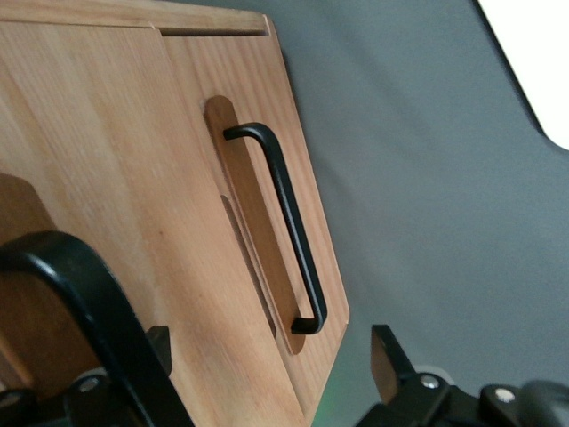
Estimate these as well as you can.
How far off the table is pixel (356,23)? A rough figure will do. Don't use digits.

zero millimetres

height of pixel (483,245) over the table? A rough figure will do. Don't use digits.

zero millimetres

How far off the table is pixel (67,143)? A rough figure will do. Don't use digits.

two hundred forty-two millimetres

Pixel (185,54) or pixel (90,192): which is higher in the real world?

pixel (90,192)

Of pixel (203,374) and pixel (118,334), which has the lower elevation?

pixel (203,374)

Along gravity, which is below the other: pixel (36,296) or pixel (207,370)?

pixel (207,370)

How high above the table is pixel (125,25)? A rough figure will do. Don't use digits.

one hundred ninety millimetres

